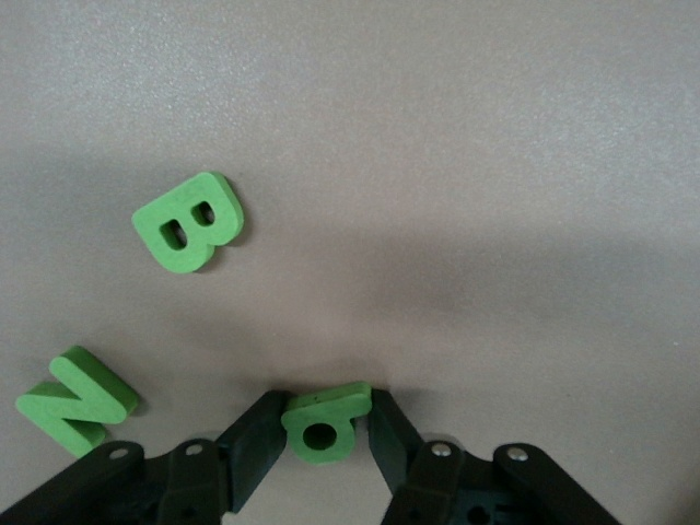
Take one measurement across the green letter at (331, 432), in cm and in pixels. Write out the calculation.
Actual span ≈ 2.5 cm
Opposite edges: (322, 391), (338, 459)
Span in the image = sqrt((338 - 322)^2 + (459 - 391)^2) = 70 px
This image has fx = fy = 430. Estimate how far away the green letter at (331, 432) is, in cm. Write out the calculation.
Distance = focal length * actual span / span in the image = 430 * 2.5 / 70 = 15.4 cm
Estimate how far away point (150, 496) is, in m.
0.104
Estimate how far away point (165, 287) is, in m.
0.145
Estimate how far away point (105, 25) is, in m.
0.128
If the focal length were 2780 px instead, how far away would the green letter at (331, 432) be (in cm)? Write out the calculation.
Distance = focal length * actual span / span in the image = 2780 * 2.5 / 70 = 99.3 cm
